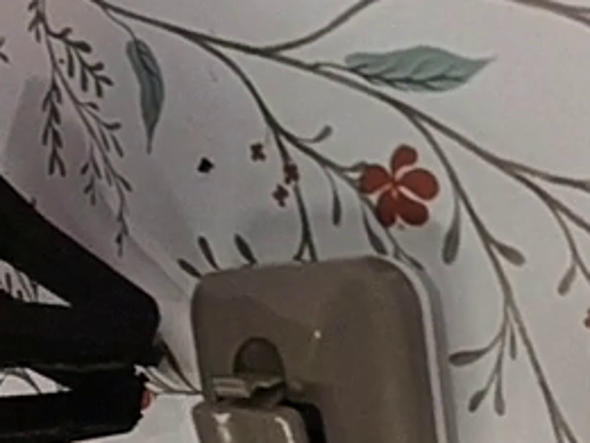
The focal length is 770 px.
- I want to know how far pixel (x=51, y=130) is from the camera. Answer in millimeters. Answer in a sentence.
- The camera is 204 mm from pixel (x=51, y=130).
- Along the viewing direction, how far away is pixel (x=239, y=273)? Answer in millimeters. Tell me briefly.
- Approximately 142 mm.
- What's the depth to pixel (x=200, y=160)? Answer in millimeters. Answer in a sentence.
- Pixel (x=200, y=160) sits about 169 mm away.
- How distant is pixel (x=268, y=400) from pixel (x=568, y=380)? Answer in millimeters. Answer in a sentence.
- The distance is about 50 mm.
- For this image, determine the depth of pixel (x=568, y=380). Answer in millimeters. Answer in a sentence.
- The depth is 121 mm.
